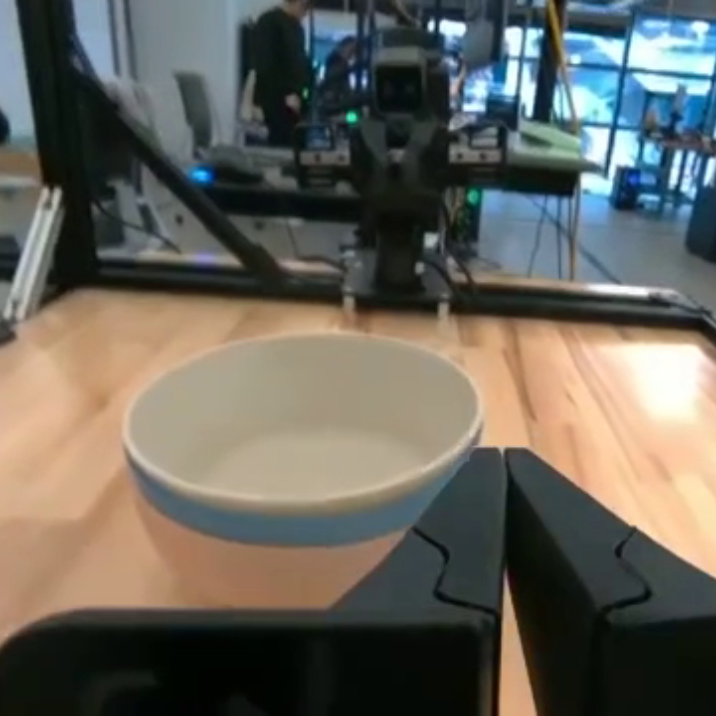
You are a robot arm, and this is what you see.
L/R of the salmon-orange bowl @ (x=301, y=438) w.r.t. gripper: left
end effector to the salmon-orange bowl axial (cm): 24.7
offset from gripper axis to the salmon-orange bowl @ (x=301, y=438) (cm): left: 9.9, down: 12.1
